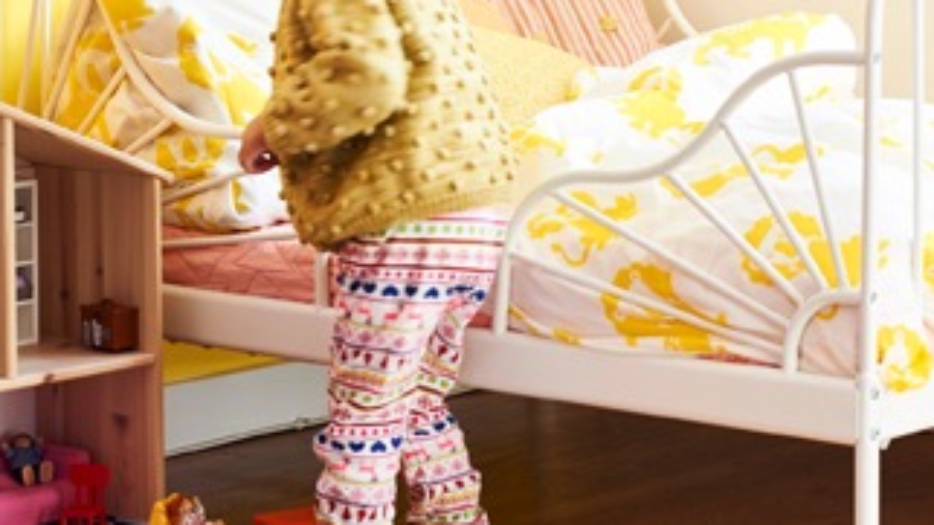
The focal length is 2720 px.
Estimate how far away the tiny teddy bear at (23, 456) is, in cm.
319.1
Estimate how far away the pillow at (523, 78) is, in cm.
360.9
